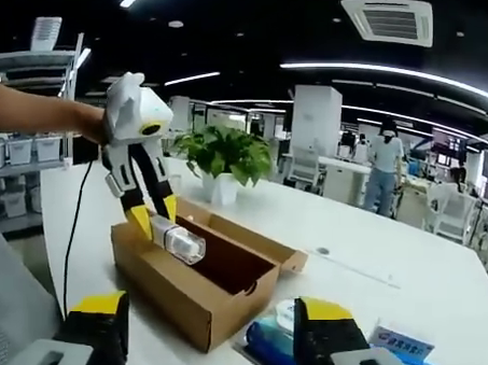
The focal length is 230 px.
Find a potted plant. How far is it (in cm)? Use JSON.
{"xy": [231, 157], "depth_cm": 79.7}
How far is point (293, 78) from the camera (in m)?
4.954
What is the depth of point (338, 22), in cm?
198.7
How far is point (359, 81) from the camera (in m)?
4.015
